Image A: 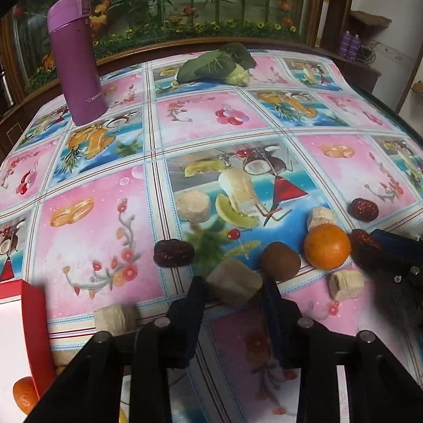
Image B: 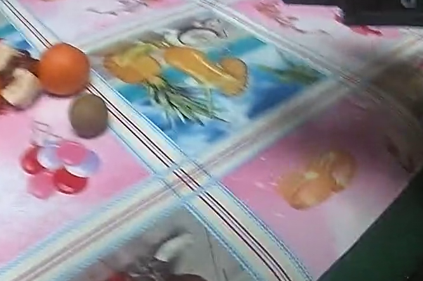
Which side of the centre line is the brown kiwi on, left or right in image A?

right

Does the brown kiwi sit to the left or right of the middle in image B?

left

